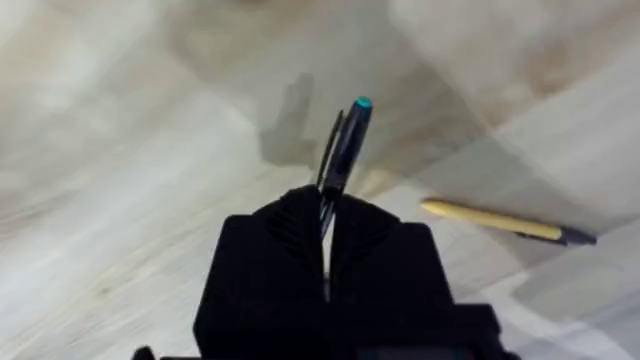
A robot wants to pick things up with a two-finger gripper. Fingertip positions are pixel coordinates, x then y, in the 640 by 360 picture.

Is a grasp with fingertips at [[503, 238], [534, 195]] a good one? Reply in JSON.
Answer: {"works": true}

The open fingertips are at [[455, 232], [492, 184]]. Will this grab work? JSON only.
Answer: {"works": true}

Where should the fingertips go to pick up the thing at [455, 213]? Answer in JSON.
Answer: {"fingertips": [[495, 231], [519, 200]]}

